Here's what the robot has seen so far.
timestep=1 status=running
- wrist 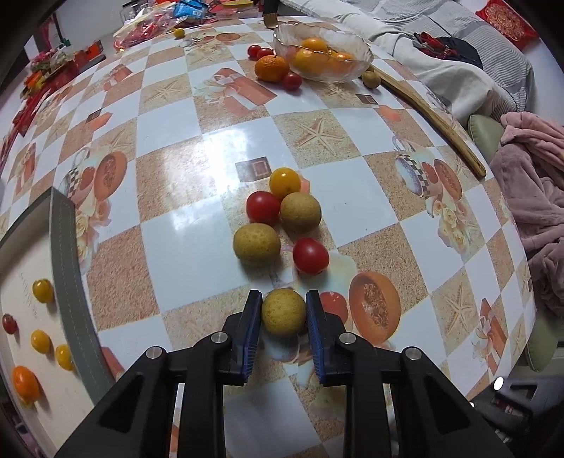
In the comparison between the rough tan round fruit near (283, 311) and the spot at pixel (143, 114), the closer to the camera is the rough tan round fruit near (283, 311).
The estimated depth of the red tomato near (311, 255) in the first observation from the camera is 5 inches.
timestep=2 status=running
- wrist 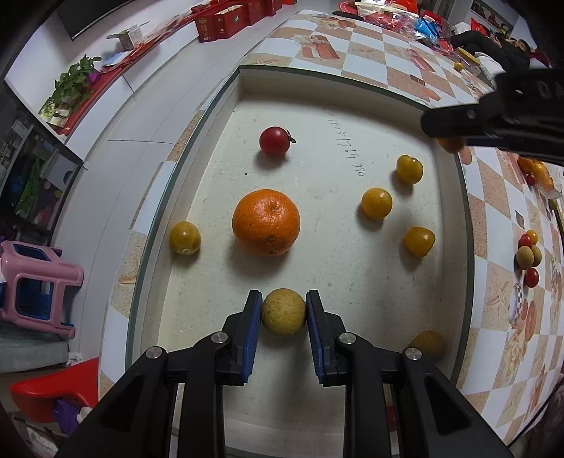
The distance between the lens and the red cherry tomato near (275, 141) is 6 inches.
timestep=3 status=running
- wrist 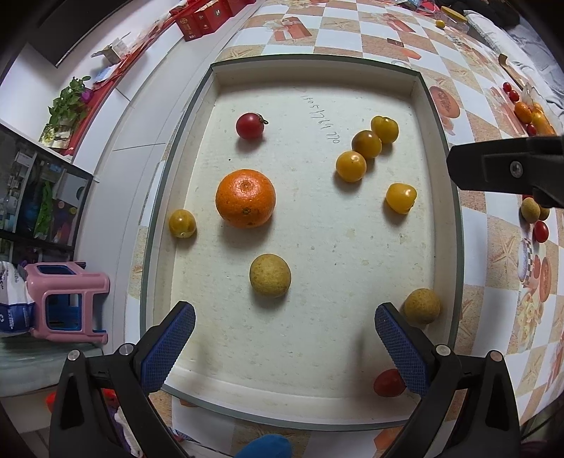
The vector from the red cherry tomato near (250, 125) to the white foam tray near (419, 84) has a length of 7 inches.
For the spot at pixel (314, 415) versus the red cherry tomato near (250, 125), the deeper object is the red cherry tomato near (250, 125).
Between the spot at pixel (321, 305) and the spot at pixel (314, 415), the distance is 3 inches.
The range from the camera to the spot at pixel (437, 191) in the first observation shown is 7 inches.
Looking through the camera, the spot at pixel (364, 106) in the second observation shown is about 7 inches away.
